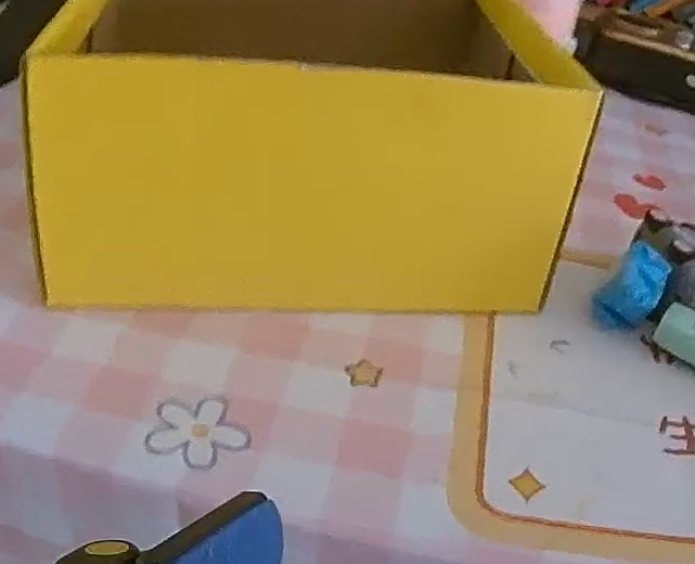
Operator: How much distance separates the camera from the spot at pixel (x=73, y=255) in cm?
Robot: approx. 33.8 cm
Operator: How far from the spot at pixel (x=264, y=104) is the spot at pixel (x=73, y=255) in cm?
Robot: approx. 10.7 cm
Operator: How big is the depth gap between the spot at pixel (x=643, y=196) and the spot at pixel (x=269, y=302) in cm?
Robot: approx. 14.7 cm
